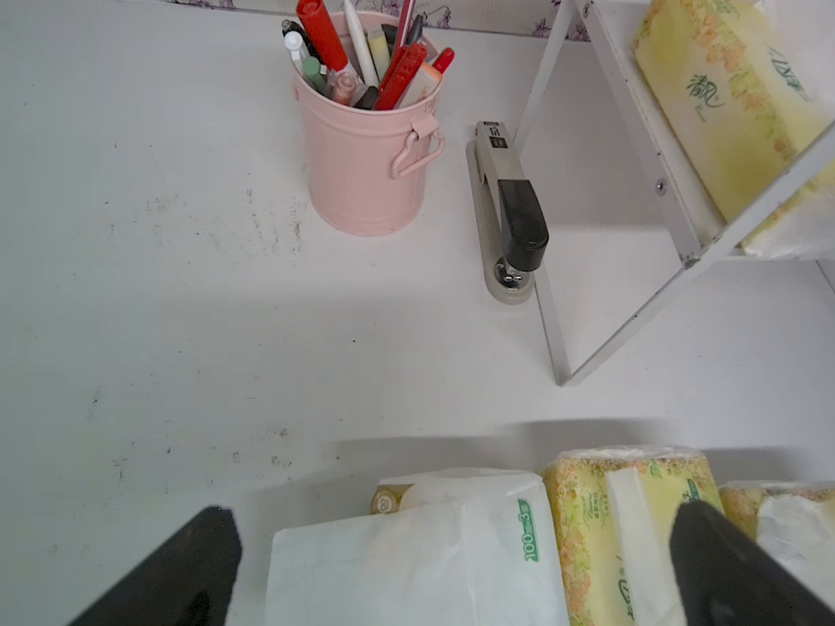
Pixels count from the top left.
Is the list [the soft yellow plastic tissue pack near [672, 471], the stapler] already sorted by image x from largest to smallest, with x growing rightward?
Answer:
yes
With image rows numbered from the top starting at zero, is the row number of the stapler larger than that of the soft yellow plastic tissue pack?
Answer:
no
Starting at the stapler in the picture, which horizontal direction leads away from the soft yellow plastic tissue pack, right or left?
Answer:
left
